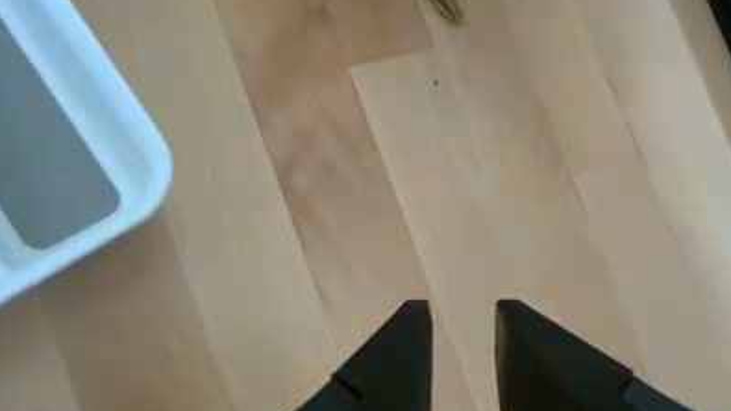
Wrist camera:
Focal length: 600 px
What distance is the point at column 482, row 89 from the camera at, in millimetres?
Approximately 297 millimetres
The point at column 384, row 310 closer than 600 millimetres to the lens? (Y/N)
Y
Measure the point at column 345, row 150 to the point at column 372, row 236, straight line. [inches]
Approximately 1.6 inches
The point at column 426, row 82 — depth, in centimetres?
Approximately 28.9 centimetres
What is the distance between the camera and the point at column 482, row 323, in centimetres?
Approximately 26.5 centimetres
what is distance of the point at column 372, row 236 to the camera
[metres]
Approximately 0.261 metres
